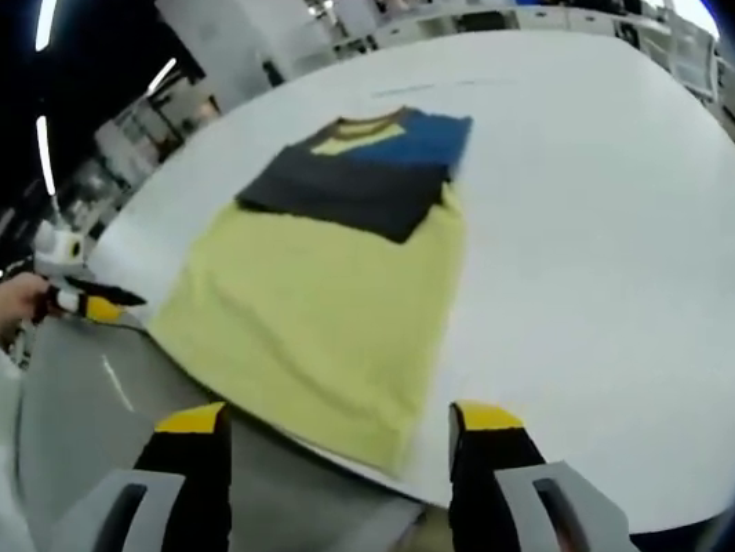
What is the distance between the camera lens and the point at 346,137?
16.56 inches

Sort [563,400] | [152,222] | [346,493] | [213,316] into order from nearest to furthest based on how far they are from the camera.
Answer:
[563,400] < [346,493] < [213,316] < [152,222]

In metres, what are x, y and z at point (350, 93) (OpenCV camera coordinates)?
(-0.029, -0.435, 0.600)

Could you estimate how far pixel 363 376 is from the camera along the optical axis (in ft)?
0.601

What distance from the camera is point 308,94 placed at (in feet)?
2.520

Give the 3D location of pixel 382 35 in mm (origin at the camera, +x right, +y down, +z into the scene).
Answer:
(184, -1954, 1789)

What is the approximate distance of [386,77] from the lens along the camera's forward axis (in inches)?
23.15

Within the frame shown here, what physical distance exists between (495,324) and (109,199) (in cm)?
635.9

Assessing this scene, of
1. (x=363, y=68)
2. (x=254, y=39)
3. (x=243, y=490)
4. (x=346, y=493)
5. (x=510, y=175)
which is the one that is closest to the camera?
(x=346, y=493)

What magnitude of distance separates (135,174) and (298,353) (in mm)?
6317

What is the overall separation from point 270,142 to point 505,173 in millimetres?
518

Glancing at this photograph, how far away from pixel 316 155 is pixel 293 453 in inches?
15.56

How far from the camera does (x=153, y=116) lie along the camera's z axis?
3.923m

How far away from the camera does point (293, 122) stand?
62.0 centimetres

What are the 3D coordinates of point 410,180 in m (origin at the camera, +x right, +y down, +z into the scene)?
(0.043, -0.093, 0.275)

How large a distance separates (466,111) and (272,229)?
314mm

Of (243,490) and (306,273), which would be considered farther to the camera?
(306,273)

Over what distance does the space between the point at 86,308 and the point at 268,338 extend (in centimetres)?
27.9

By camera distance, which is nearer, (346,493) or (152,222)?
(346,493)

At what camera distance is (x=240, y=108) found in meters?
1.330

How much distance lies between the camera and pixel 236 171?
0.555 metres

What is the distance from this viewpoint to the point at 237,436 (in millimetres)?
206

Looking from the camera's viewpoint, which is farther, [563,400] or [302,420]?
[302,420]
